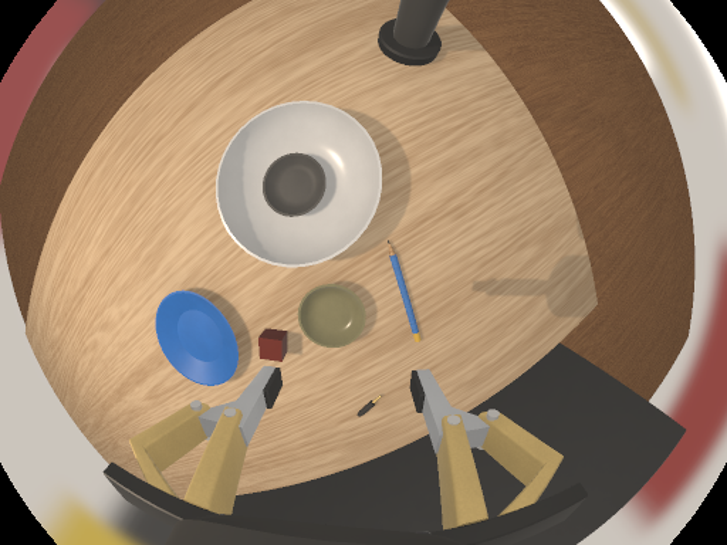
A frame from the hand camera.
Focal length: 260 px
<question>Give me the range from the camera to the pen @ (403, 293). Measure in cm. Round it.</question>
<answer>That's 32 cm.</answer>
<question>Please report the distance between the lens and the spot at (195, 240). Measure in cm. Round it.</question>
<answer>About 30 cm.</answer>
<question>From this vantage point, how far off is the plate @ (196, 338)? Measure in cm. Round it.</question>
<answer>About 32 cm from the camera.</answer>
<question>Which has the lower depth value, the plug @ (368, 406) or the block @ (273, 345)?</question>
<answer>The block, by the look of it.</answer>
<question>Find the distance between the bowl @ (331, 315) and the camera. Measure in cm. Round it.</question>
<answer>I'd say 32 cm.</answer>
